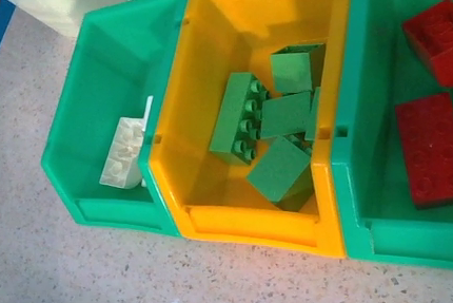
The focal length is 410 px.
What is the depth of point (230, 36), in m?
0.322
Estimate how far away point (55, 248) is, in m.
0.413
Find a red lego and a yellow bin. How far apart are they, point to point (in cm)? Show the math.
Red lego: pixel (438, 174), depth ≈ 23.0 cm
Yellow bin: pixel (247, 13), depth ≈ 30.9 cm
Difference across the image ≈ 16.3 cm
Depth difference = 30.9 − 23.0 = 7.9 cm
Distance = √(difference across the image² + depth difference²) = √(16.3² + 7.9²) = 18.1 cm
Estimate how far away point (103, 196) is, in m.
0.365
